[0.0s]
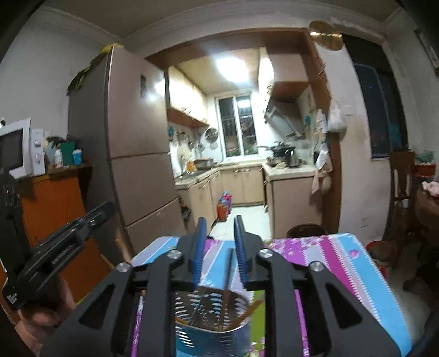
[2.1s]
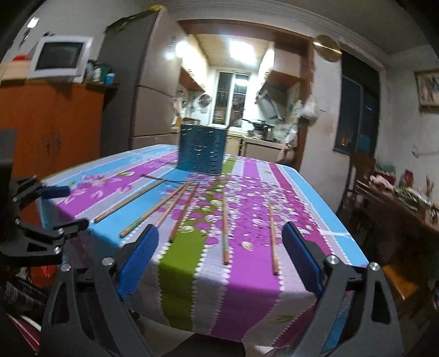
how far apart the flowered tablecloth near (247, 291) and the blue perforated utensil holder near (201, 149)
Roughly 0.41 metres.
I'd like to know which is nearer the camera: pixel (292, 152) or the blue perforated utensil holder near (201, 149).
Looks like the blue perforated utensil holder near (201, 149).
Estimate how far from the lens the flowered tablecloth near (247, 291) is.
About 0.15 metres from the camera.
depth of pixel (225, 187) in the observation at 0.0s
That's 3.08 metres.
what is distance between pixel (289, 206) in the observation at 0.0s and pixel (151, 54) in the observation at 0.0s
They're about 2.03 metres apart.
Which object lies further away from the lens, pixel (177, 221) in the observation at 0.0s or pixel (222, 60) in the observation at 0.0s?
Pixel (222, 60) in the observation at 0.0s is further away.
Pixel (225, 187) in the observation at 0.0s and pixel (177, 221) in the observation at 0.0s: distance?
roughly 1.91 metres
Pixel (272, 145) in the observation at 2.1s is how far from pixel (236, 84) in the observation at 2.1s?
2.42 metres
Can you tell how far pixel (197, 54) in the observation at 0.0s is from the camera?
The camera is 1.31 metres from pixel (197, 54) in the observation at 0.0s.
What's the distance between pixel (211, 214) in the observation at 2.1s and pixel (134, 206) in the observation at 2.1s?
Close to 0.14 metres.
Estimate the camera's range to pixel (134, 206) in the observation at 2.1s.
It's 0.28 metres away.
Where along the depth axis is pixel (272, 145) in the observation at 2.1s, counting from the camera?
I'd say 1.83 metres.
